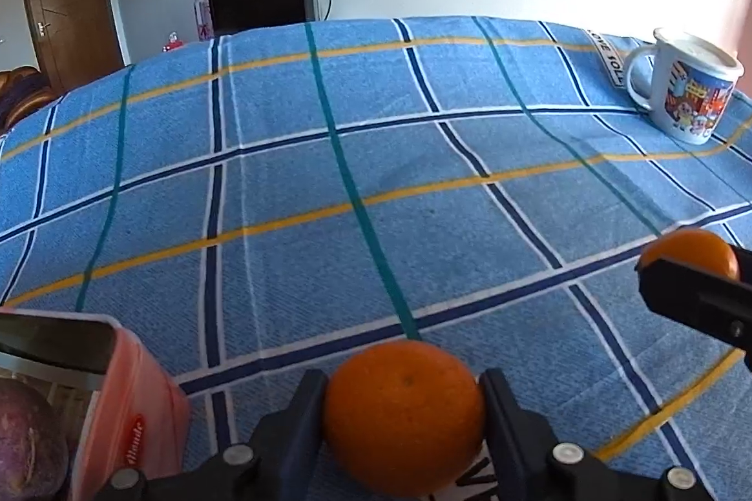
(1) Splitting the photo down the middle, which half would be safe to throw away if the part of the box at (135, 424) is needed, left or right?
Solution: right
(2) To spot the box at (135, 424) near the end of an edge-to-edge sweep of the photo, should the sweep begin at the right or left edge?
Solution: right
